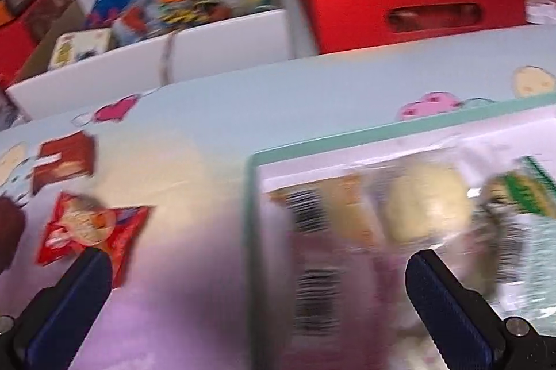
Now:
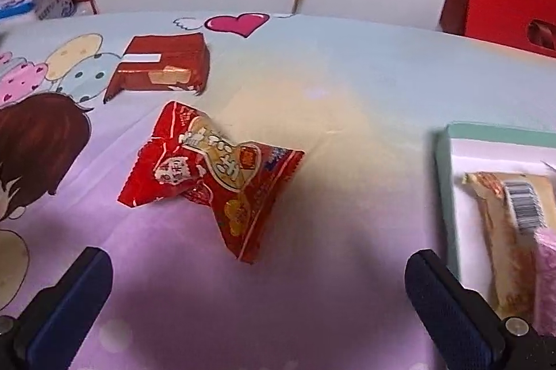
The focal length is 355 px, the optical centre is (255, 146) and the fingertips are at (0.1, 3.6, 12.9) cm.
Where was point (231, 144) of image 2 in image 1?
[94, 213]
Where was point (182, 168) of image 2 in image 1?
[60, 237]
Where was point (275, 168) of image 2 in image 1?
[128, 222]
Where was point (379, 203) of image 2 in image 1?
[205, 232]
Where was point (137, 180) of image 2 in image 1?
[42, 249]
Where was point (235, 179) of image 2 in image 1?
[92, 237]
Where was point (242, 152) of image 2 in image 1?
[97, 218]
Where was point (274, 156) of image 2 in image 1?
[126, 214]
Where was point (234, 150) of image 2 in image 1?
[92, 217]
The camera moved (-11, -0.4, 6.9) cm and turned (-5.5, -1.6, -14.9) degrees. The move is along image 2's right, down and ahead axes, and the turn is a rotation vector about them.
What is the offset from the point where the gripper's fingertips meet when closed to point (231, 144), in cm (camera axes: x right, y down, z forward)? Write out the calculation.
Same point in image 1: (94, 213)
Lens distortion: too large to triangulate
Depth by eye ≈ 17.1 cm
Right of the camera = (x - centre x) · depth / focal length = (231 - 255) · 17.1 / 355 = -1.2 cm
Down from the camera = (y - centre y) · depth / focal length = (144 - 146) · 17.1 / 355 = -0.1 cm
Offset = (right, down, depth) - fingertips = (-1.2, -0.1, 17.1) - (0.1, 3.6, 12.9) = (-1.3, -3.7, 4.2) cm
Between the fingers? no
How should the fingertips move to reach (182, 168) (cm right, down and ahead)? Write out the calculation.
Same point in image 1: (60, 237)
Lens distortion: too large to triangulate
Depth by eye ≈ 15.9 cm
Right of the camera = (x - centre x) · depth / focal length = (182 - 255) · 15.9 / 355 = -3.3 cm
Down from the camera = (y - centre y) · depth / focal length = (168 - 146) · 15.9 / 355 = 1.0 cm
Offset = (right, down, depth) - fingertips = (-3.3, 1.0, 15.9) - (0.1, 3.6, 12.9) = (-3.4, -2.6, 3.0) cm
Between the fingers? no
